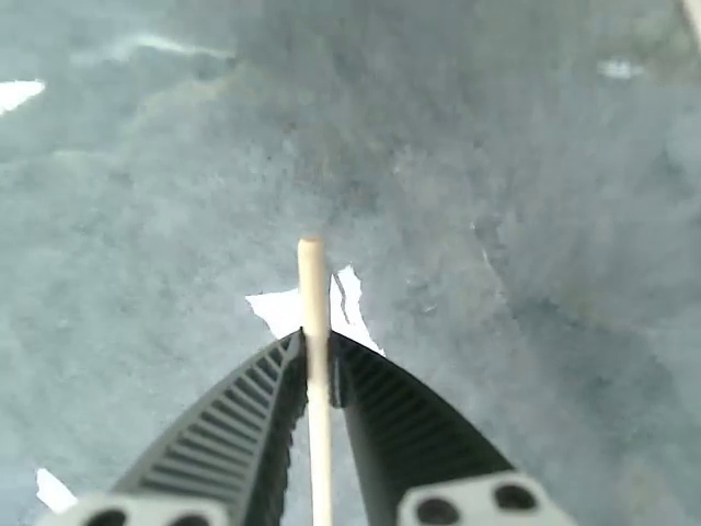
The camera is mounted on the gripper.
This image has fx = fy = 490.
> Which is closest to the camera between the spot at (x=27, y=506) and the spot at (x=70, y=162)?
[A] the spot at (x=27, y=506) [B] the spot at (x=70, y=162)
B
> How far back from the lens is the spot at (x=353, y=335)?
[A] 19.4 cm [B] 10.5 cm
A
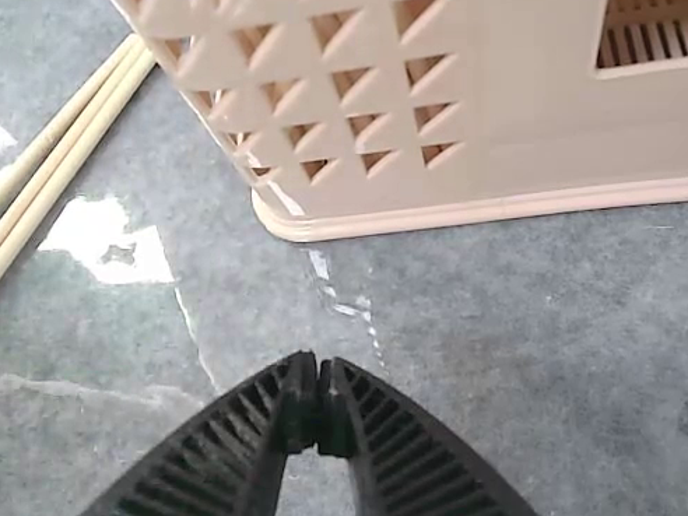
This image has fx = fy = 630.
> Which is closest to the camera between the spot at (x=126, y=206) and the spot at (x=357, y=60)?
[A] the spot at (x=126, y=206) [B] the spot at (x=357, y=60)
B
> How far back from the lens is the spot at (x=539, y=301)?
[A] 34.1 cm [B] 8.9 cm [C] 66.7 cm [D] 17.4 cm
D
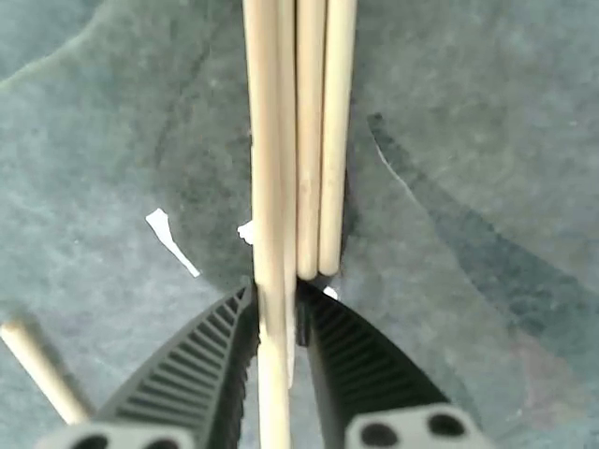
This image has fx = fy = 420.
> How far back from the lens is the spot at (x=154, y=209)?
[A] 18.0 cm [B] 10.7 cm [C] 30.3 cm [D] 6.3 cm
B
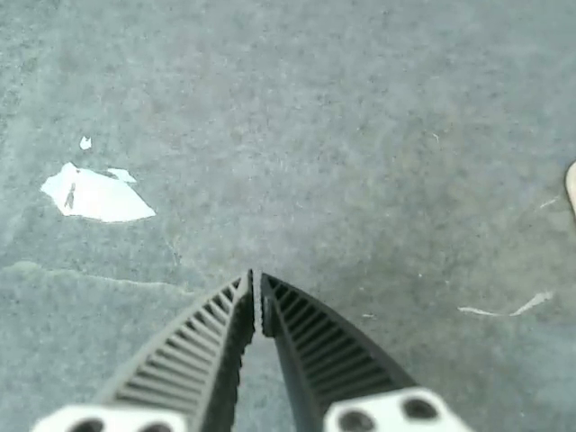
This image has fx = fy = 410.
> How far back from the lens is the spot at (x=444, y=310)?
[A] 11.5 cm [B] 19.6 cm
B
